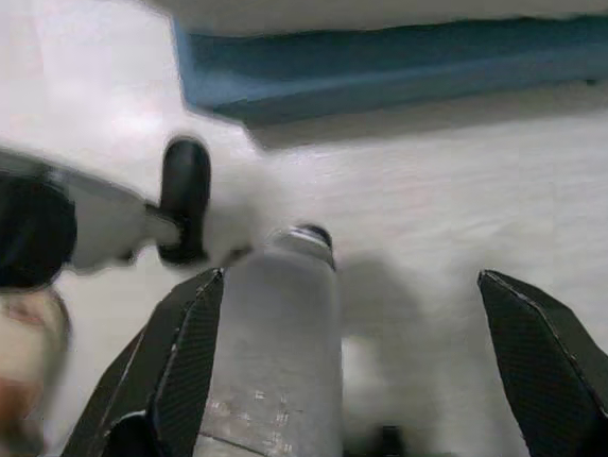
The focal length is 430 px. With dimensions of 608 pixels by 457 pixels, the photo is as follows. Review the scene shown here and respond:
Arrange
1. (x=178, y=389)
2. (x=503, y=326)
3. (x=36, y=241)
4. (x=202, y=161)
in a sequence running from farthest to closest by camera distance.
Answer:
(x=202, y=161) > (x=36, y=241) > (x=503, y=326) > (x=178, y=389)

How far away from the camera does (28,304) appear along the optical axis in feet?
1.993

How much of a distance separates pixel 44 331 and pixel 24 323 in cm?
2.6

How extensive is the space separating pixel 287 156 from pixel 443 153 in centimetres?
21.1

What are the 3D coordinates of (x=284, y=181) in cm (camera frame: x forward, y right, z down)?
(60.6, -2.6, -6.6)

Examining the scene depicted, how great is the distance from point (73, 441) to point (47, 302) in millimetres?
648

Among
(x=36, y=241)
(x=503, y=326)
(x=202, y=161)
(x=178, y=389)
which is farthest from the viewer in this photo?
(x=202, y=161)

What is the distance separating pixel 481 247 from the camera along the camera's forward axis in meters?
0.581

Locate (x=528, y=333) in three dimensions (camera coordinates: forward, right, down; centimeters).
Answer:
(8.5, 4.5, 2.1)

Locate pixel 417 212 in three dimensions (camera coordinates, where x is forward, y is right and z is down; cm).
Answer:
(58.4, 15.5, -2.2)

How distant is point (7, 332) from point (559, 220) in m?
0.766

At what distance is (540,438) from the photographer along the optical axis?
83mm

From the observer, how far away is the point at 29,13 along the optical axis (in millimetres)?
645

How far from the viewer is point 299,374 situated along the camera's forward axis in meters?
0.137

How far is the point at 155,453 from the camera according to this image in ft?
0.237

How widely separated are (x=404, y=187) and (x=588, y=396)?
0.529m

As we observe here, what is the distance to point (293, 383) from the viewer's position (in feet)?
0.434

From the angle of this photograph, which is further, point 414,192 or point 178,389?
point 414,192

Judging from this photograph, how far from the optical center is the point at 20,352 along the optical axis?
610mm

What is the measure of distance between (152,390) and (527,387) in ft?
0.241

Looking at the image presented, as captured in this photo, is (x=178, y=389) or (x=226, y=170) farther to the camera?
(x=226, y=170)

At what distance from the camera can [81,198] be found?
337 mm
